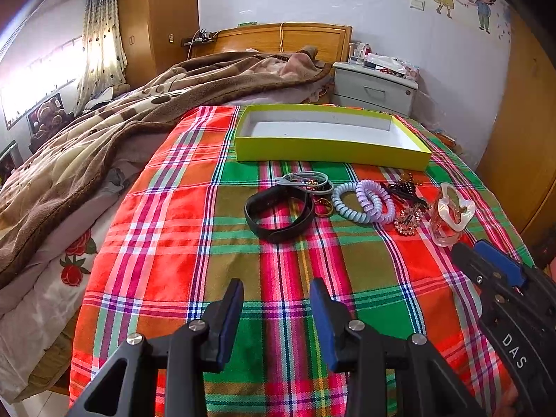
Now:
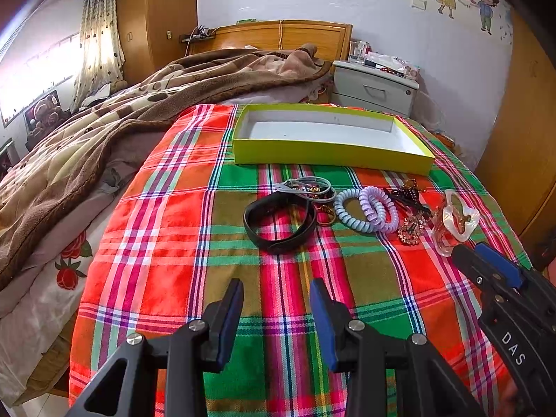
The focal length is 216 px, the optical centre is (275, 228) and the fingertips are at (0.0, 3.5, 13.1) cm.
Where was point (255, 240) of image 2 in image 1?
[255, 230]
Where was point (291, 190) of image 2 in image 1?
[290, 183]
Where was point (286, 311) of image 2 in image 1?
[285, 296]
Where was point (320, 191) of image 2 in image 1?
[318, 184]
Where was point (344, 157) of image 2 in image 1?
[342, 154]
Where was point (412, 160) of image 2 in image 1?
[409, 156]
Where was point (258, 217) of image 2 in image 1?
[258, 209]
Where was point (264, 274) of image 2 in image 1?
[264, 262]
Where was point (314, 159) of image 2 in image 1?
[313, 156]
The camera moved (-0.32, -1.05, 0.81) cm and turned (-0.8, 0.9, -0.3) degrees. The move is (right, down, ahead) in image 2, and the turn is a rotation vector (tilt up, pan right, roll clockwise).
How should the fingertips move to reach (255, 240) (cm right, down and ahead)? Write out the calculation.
Match in image 1: (255, 230)
Lens distortion: small
Without the rotation = (255, 230) rotated by (0.8, -0.9, 0.3) degrees = (252, 227)
Parallax in y = 227 − 240 = -13 px
Pixels from centre = 227 − 228 = -1 px
Depth = (focal length × move down − pixels from centre × move ahead) ÷ parallax = (216 × (-1.05) − (-1) × 0.81) ÷ (-13) = (-226.8 − (-0.81)) ÷ (-13) = -225.99 ÷ (-13) = 17.4 cm
Right of the camera = (x − centre x) × depth ÷ focal length = (255 − 275) × 17.4 ÷ 216 = -1.6 cm
Down from the camera = (y − centre y) × depth ÷ focal length = (240 − 228) × 17.4 ÷ 216 = 1.0 cm
From the fingertips = (right, down, depth) − fingertips = (-1.6, 1.0, 17.4) − (0.0, 3.5, 13.1) = (-1.6, -2.5, 4.3) cm
Is that point where the fingertips would close? no
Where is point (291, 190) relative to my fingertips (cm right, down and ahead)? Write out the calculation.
Match in image 1: (290, 183)
Lens distortion: small
Without the rotation = (290, 183) rotated by (0.8, -0.9, 0.3) degrees = (287, 180)
Parallax in y = 180 − 190 = -10 px
Pixels from centre = 180 − 228 = -48 px
Depth = (focal length × move down − pixels from centre × move ahead) ÷ parallax = (216 × (-1.05) − (-48) × 0.81) ÷ (-10) = (-226.8 − (-38.88)) ÷ (-10) = -187.92 ÷ (-10) = 18.8 cm
Right of the camera = (x − centre x) × depth ÷ focal length = (291 − 275) × 18.8 ÷ 216 = 1.4 cm
Down from the camera = (y − centre y) × depth ÷ focal length = (190 − 228) × 18.8 ÷ 216 = -3.3 cm
From the fingertips = (right, down, depth) − fingertips = (1.4, -3.3, 18.8) − (0.0, 3.5, 13.1) = (1.4, -6.8, 5.7) cm
Is that point where the fingertips would close? no
